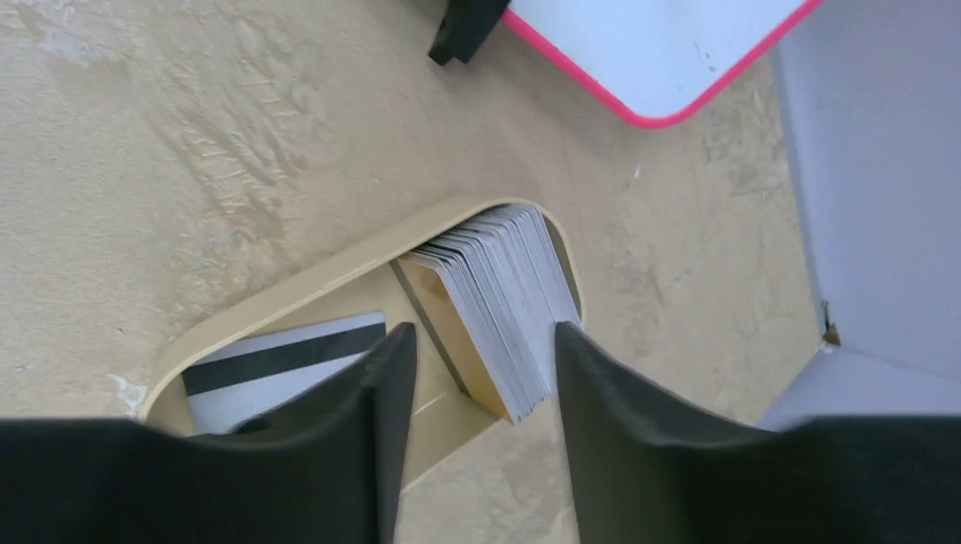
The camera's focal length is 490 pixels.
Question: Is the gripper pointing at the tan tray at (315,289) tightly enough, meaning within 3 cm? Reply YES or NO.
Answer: NO

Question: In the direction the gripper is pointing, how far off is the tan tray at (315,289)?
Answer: The tan tray at (315,289): 1.1 in.

